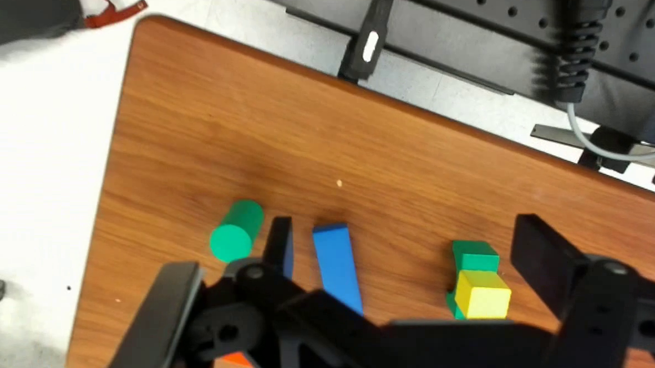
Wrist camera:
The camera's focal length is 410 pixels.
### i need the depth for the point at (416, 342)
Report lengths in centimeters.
8.4 centimeters or so.

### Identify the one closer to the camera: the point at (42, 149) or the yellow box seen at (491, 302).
The yellow box seen at (491, 302) is in front.

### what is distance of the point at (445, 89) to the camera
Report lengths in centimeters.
99.6 centimeters or so.

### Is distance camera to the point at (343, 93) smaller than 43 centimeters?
yes

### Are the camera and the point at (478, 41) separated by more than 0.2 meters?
yes

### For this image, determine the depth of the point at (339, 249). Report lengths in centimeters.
Around 34.4 centimeters.

